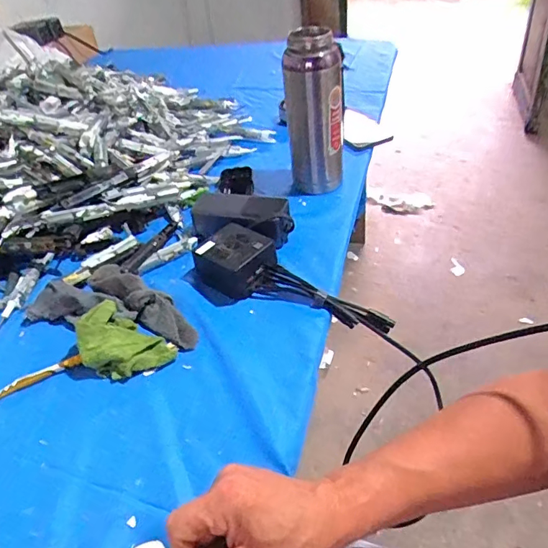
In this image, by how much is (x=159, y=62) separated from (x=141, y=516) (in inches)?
50.65

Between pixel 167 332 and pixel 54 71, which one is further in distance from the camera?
pixel 54 71

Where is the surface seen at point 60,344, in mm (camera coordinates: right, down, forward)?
(-242, 80, 544)

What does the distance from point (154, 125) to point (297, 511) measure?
2.287 feet

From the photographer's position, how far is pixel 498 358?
114.6 centimetres

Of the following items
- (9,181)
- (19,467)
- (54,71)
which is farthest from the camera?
(54,71)

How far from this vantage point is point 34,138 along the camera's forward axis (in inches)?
28.76

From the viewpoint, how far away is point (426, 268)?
1461 mm

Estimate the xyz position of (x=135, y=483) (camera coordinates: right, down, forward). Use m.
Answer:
(-0.120, 0.180, 0.413)

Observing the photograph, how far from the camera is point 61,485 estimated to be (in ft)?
1.381

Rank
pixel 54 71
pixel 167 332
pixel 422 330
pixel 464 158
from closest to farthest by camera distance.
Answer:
pixel 167 332, pixel 54 71, pixel 422 330, pixel 464 158

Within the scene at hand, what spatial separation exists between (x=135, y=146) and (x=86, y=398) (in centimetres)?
46.6

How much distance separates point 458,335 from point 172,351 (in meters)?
0.950

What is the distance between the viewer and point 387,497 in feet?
1.076

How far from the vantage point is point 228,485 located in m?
0.313

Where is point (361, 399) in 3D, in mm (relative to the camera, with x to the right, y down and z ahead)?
(212, 302, 1150)

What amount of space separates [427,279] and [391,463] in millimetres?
1138

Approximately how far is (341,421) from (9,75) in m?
0.956

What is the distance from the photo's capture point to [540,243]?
4.858ft

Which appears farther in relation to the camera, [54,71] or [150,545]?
[54,71]

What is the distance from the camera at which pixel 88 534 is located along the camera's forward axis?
15.09 inches

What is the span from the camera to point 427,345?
1259 millimetres

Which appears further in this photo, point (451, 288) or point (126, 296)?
point (451, 288)
